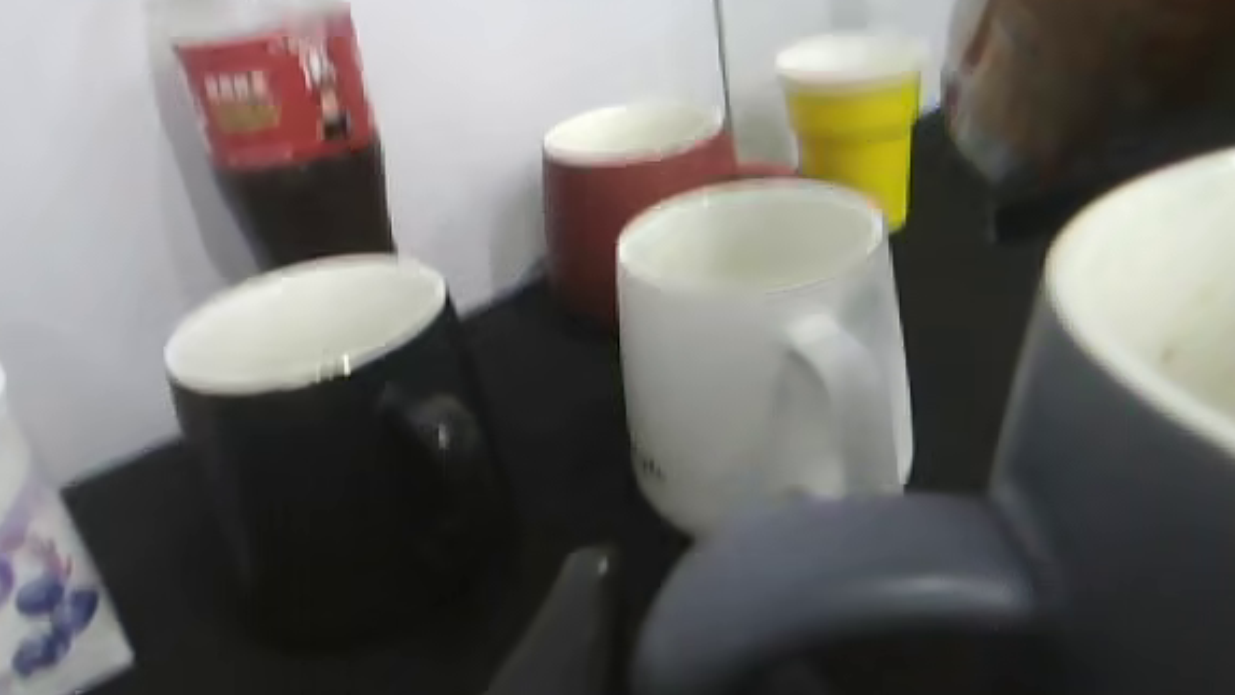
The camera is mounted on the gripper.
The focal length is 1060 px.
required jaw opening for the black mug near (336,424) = 8 cm
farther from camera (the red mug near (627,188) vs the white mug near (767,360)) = the red mug
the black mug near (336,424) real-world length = 12 cm
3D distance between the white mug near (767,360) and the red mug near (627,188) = 16 cm
